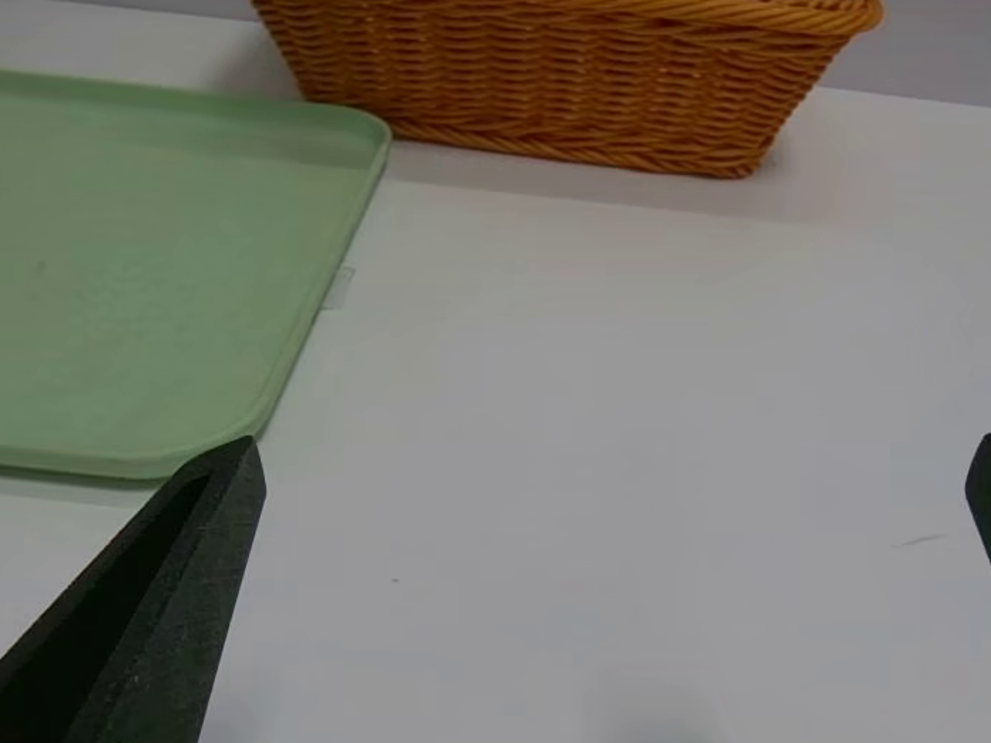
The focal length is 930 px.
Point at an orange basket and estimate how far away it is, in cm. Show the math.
Pixel: (568, 64)
Edges: (296, 83), (816, 83)
Size in the image = 816 - 296 = 520 px
Real size: about 24.0 cm
Depth = focal length * real size / size in the image = 930 * 24.0 / 520 = 42.9 cm
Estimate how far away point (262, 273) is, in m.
0.347
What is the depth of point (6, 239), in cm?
34.9
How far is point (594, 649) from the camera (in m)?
0.233
